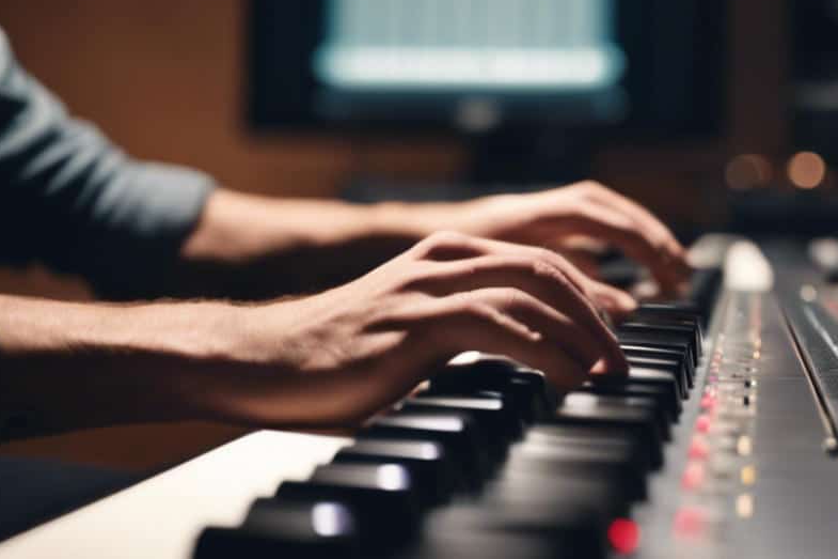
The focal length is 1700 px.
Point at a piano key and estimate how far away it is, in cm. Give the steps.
Pixel: (365, 498)
Opposite edges: (282, 482), (420, 513)
Size in the image = sqrt((420 - 282)**2 + (513 - 482)**2) = 141 px
True size ~ 6.5 cm
Depth = focal length * true size / size in the image = 1700 * 6.5 / 141 = 78.4 cm
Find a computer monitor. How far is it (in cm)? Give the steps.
Pixel: (489, 26)
Opposite edges: (252, 19), (723, 29)
Size in the image = sqrt((723 - 252)**2 + (29 - 19)**2) = 471 px
True size ~ 68.0 cm
Depth = focal length * true size / size in the image = 1700 * 68.0 / 471 = 245.4 cm
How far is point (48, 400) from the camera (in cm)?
100.7
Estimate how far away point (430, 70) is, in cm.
247.0
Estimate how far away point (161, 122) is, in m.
2.78
